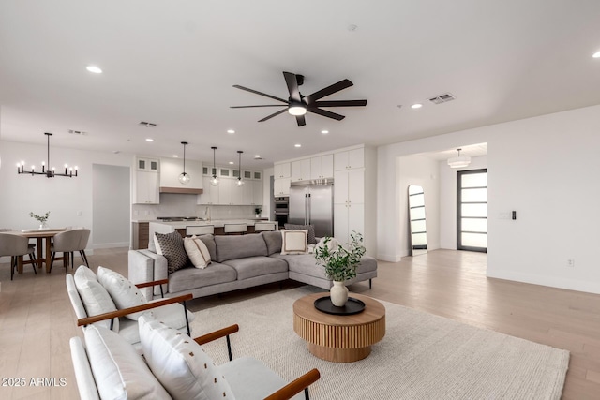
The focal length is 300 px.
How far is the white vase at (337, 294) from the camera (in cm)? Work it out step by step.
Opposite edges: (339, 281), (339, 307)
Physical span ≈ 23.1 cm
Span in the image = 307 − 281 = 26 px
Depth = focal length × physical span ÷ span in the image = 300 × 23.1 ÷ 26 = 266.5 cm
